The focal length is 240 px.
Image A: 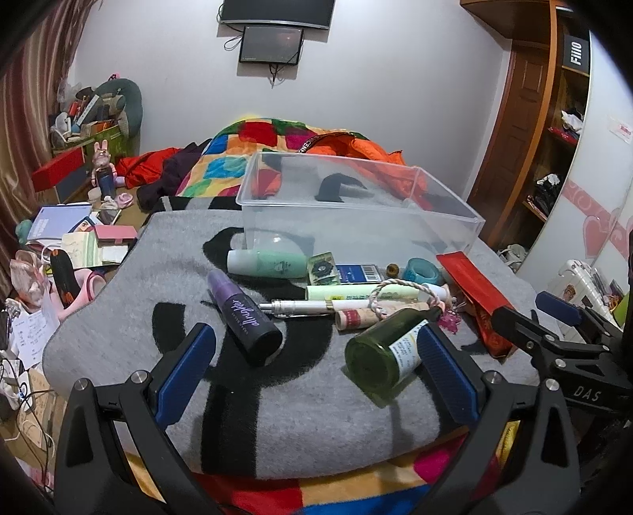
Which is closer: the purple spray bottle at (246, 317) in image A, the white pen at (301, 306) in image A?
The purple spray bottle.
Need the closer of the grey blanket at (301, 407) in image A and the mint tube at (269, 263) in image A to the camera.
The grey blanket.
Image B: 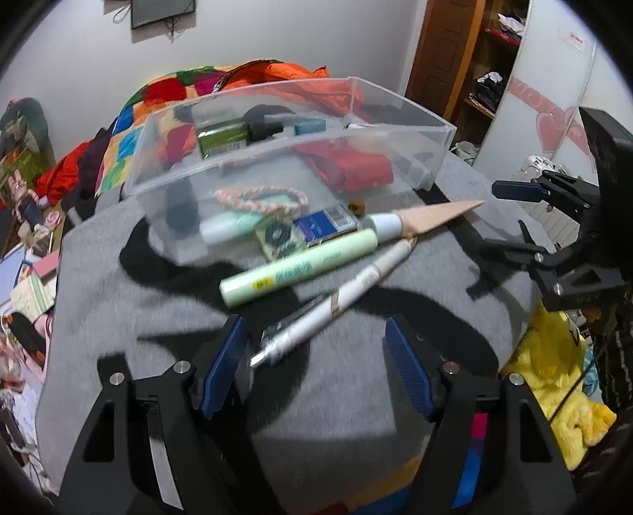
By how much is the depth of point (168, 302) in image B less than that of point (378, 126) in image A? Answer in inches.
61.7 inches.
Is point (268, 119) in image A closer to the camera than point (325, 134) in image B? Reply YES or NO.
NO.
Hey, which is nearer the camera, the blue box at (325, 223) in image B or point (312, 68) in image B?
The blue box at (325, 223) in image B.
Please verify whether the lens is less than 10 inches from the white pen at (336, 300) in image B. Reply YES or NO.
YES.
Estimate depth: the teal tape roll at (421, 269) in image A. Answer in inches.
9.6 inches.
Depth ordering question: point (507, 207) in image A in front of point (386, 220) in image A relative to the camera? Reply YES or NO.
NO.
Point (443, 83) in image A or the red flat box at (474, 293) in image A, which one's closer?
The red flat box at (474, 293) in image A.
